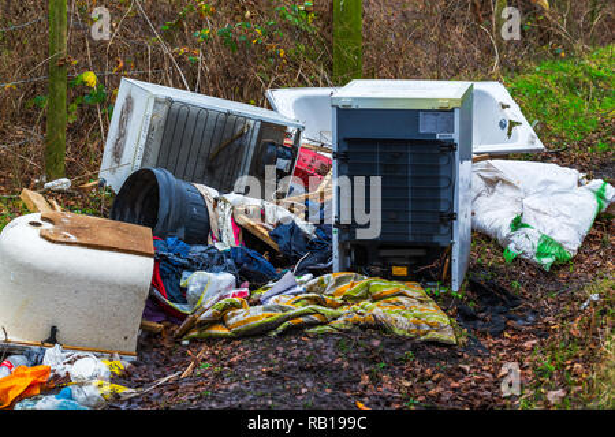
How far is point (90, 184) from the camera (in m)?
7.484
